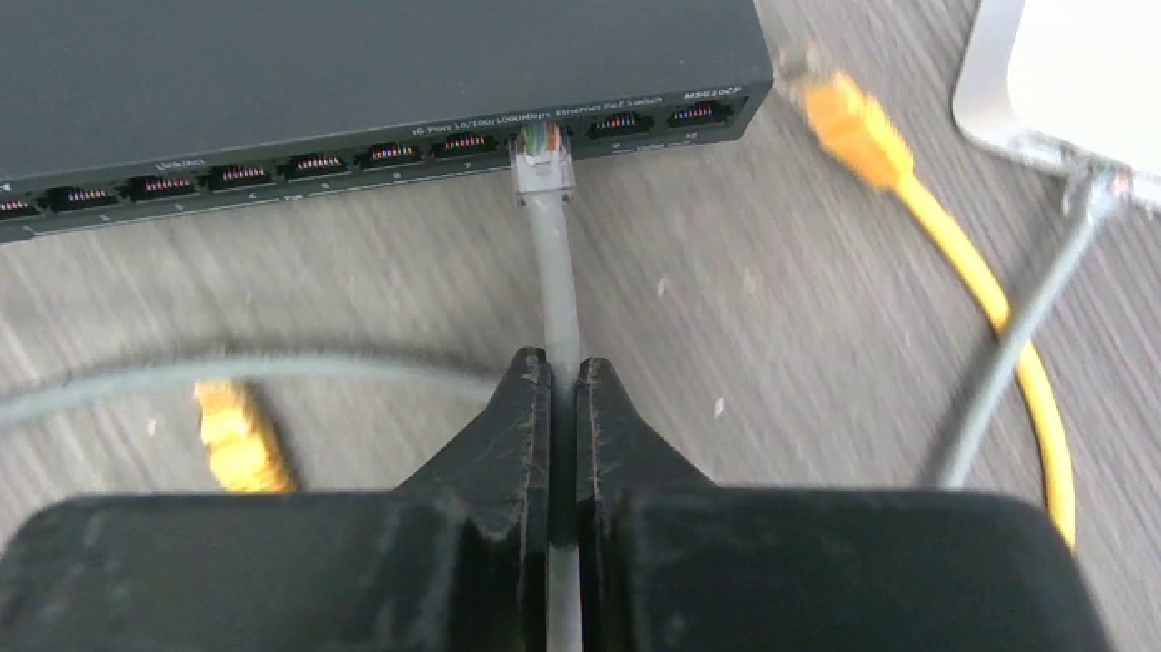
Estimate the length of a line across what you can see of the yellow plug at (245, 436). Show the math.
Actual size: about 1.5 cm
Opposite edges: (208, 452), (271, 426)
Size in the image = sqrt((271 - 208)^2 + (452 - 426)^2) = 68 px
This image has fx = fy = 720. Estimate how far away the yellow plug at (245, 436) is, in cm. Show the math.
Depth = focal length * actual size / size in the image = 720 * 1.5 / 68 = 15.9 cm
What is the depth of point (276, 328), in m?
0.176
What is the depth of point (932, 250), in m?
0.191
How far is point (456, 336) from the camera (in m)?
0.180
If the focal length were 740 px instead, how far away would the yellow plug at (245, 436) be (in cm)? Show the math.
Depth = focal length * actual size / size in the image = 740 * 1.5 / 68 = 16.3 cm
